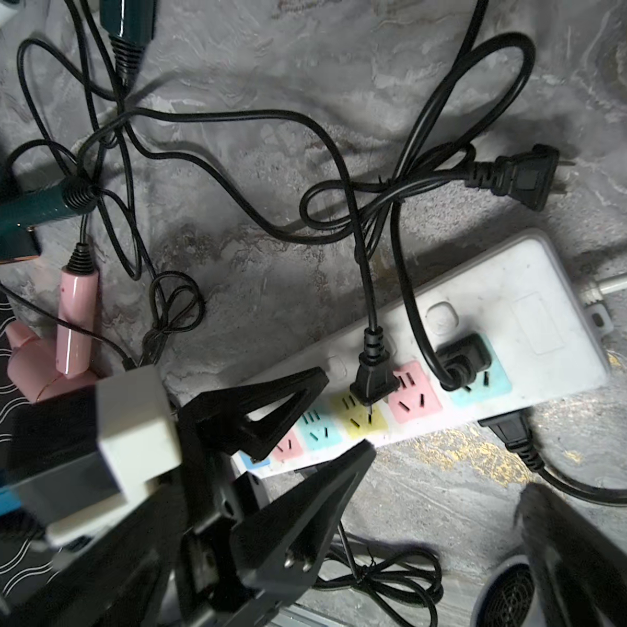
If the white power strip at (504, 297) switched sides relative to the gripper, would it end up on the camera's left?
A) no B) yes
B)
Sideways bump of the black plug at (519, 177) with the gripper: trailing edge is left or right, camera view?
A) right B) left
B)
